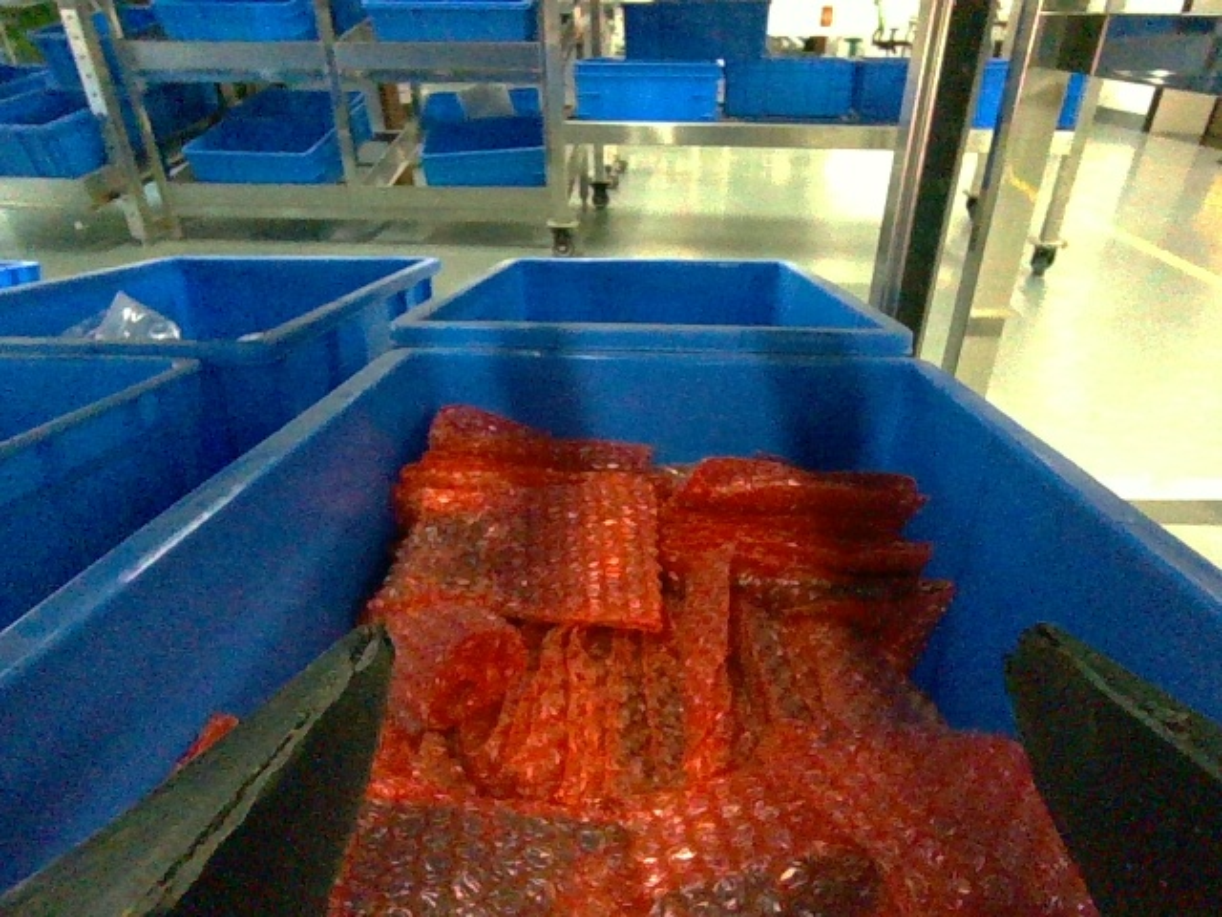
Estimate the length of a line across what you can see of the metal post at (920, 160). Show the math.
Actual size: about 5.8 cm
Edges: (896, 155), (958, 168)
Apparent size = sqrt((958 - 896)^2 + (168 - 155)^2) = 63 px
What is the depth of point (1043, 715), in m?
0.094
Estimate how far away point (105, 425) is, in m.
0.402
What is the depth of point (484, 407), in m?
0.512
